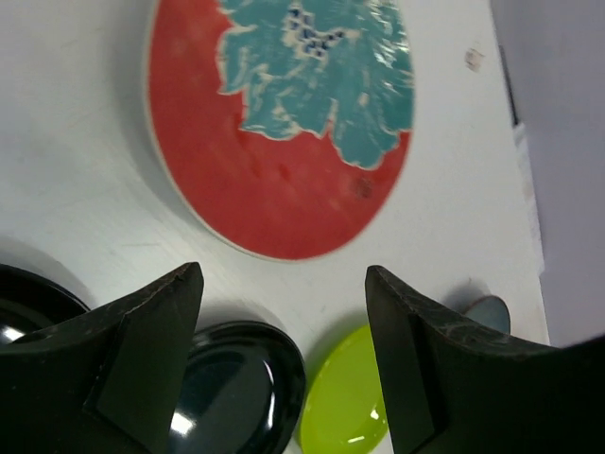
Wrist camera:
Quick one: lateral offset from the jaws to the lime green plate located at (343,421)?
Relative to the jaws, the side-to-side position of the lime green plate located at (343,421) is 5.3 centimeters right.
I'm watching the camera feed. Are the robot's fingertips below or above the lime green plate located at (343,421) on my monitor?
In the camera image, the robot's fingertips are above the lime green plate located at (343,421).
